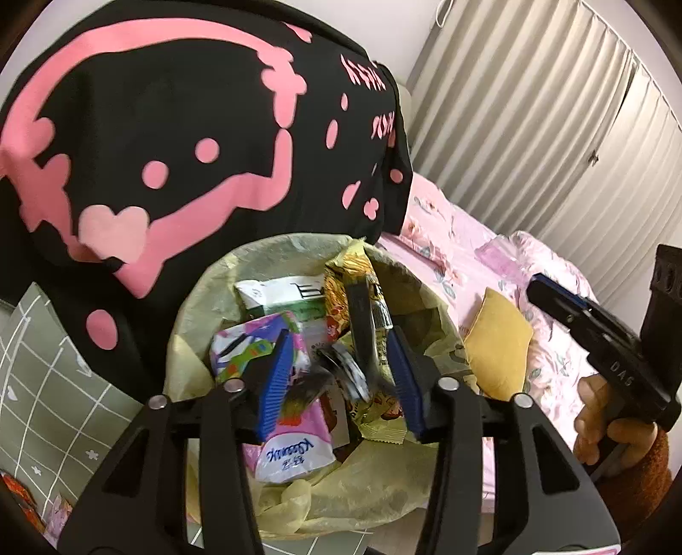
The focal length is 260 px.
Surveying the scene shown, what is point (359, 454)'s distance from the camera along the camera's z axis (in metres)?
0.155

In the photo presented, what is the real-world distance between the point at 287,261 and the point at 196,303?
7.9 cm

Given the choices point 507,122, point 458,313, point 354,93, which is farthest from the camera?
point 507,122

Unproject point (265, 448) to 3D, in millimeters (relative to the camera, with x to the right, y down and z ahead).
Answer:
(-43, 105, 130)

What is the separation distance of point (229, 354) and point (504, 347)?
760 mm

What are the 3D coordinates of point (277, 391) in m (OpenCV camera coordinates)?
(-0.022, 0.043, 0.088)

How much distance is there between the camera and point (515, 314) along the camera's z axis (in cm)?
75.4

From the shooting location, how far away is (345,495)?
0.120 meters

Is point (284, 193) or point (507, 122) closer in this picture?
point (284, 193)

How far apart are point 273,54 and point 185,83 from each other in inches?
4.47

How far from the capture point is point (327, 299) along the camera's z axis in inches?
7.37

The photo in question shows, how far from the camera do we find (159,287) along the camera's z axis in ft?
0.548

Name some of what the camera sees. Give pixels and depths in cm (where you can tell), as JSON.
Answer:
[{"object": "pink floral bed", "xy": [490, 265]}, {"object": "trash bin", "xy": [205, 299], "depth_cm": 15.3}, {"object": "yellow cushion", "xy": [499, 342], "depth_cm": 64.7}, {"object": "blurred dark scrap", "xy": [341, 372], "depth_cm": 14.9}, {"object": "gold snack wrapper", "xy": [345, 278]}, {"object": "pink Kleenex tissue pack", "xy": [294, 448], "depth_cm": 13.7}]

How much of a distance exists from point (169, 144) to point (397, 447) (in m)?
0.276

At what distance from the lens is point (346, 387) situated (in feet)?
0.487

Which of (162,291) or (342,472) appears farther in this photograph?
(162,291)

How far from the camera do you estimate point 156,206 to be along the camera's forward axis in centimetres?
14.6

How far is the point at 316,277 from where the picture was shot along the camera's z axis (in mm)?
212
